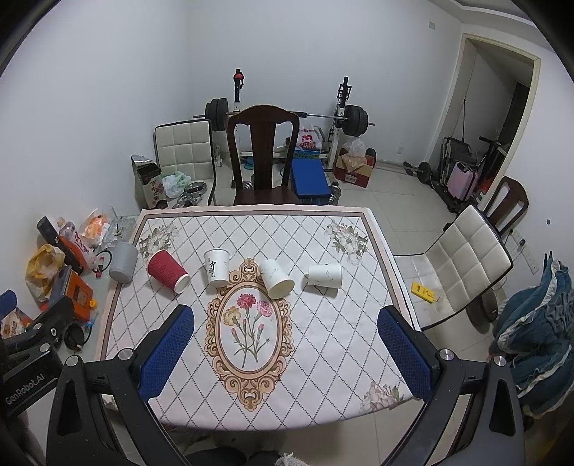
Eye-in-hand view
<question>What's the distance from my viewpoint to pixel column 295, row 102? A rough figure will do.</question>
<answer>193 centimeters</answer>
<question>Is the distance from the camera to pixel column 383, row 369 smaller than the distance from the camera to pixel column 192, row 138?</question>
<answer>Yep</answer>
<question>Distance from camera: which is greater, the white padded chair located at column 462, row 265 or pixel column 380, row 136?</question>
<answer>Pixel column 380, row 136</answer>
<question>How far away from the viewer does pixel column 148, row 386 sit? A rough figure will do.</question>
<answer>6 centimeters</answer>
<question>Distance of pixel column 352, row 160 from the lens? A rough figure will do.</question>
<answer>203 centimeters</answer>
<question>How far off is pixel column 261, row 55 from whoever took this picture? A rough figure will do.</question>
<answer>151 centimeters</answer>
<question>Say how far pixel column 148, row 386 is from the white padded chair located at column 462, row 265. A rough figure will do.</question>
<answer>121 centimeters</answer>
